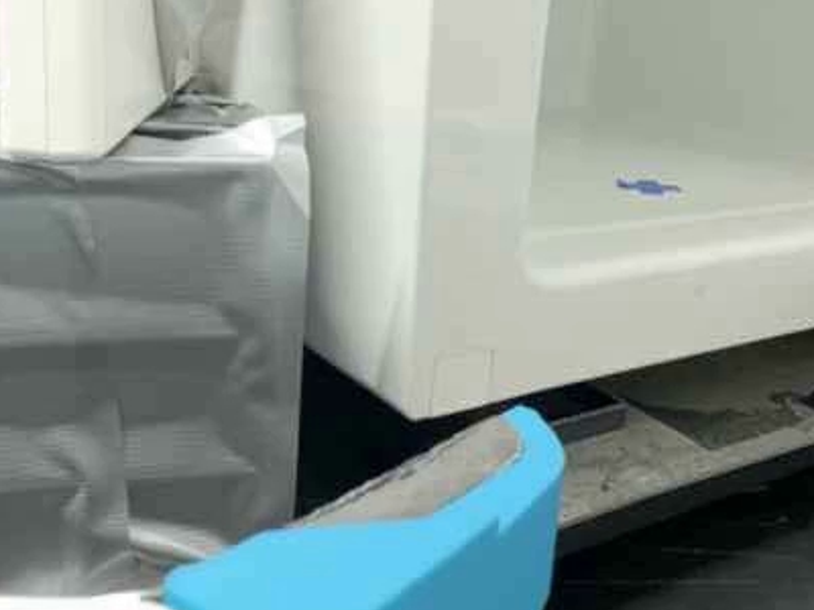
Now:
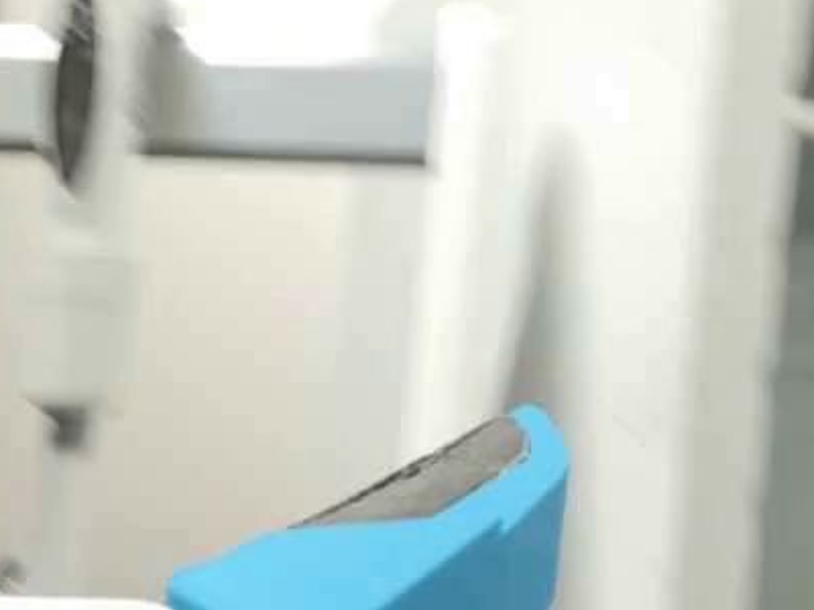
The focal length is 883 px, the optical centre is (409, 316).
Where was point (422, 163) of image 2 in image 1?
out of view
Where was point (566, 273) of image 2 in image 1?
out of view
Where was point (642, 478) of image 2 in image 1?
out of view
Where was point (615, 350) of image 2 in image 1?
out of view
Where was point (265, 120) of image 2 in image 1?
out of view
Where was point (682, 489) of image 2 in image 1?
out of view
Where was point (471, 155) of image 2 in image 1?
out of view
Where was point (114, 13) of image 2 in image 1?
out of view
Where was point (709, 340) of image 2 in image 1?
out of view
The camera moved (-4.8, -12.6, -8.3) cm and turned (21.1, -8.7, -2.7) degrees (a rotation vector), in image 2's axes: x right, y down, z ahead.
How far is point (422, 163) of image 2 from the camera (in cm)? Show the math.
Same point in image 1: out of view, so can't triangulate
Depth ≈ 34.1 cm
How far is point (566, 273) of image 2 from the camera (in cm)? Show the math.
Same point in image 1: out of view, so can't triangulate
Depth ≈ 35.0 cm
